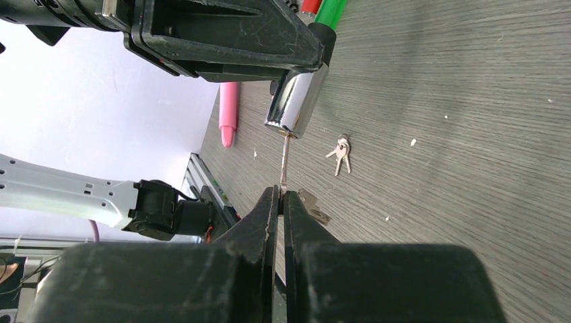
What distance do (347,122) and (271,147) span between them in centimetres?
15.4

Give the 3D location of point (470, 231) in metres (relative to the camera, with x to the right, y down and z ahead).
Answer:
(0.111, 0.042, 0.174)

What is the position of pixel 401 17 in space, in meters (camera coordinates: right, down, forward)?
(0.101, -0.129, 0.256)

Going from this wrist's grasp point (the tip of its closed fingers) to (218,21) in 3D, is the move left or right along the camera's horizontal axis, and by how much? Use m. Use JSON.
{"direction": "left", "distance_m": 0.031}

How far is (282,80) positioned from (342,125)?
0.156 metres

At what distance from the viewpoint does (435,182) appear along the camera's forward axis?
0.200 metres

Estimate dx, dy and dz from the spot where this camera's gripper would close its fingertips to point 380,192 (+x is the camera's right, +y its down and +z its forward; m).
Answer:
(0.079, 0.007, 0.089)

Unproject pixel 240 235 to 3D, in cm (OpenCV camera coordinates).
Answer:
(-1.4, 2.1, 8.6)

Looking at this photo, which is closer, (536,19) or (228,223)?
(536,19)

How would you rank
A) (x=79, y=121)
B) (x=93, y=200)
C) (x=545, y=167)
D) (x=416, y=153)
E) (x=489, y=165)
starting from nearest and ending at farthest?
(x=545, y=167), (x=489, y=165), (x=416, y=153), (x=93, y=200), (x=79, y=121)

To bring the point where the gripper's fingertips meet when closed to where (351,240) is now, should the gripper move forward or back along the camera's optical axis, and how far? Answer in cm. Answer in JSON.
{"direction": "forward", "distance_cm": 10.4}

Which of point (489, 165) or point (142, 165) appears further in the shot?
point (142, 165)

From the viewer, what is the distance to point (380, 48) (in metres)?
0.271

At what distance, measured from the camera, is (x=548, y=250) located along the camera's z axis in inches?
5.62

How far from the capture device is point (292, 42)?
5.51 inches

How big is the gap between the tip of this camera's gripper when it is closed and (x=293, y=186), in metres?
0.198

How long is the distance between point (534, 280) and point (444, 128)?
0.333 feet

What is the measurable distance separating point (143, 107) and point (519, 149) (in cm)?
75.6

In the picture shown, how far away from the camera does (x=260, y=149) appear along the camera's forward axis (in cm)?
44.8

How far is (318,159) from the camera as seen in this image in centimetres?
31.8

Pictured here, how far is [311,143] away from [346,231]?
0.373ft

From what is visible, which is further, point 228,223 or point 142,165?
point 142,165

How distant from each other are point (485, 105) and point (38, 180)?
486 millimetres

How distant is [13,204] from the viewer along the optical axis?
0.359 m

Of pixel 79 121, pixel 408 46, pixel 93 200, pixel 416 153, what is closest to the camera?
pixel 416 153

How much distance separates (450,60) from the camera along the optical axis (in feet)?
0.685

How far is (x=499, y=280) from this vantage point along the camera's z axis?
15.7cm
